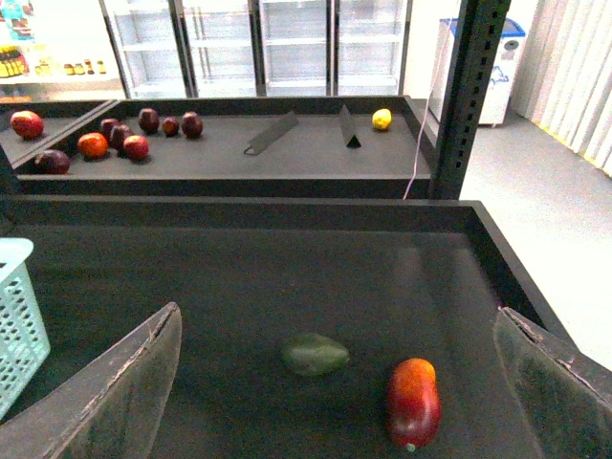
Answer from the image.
Input: Can you tell whether the dark green oval fruit is broader than 10 cm?
Output: no
Input: Could you tell me how long the dark green oval fruit is in the real world? Answer in a sentence.
Output: I make the dark green oval fruit about 9.3 cm.
Input: Report the depth value at the apple near 26,123. Tell me briefly.
Output: 139.9 cm or so.
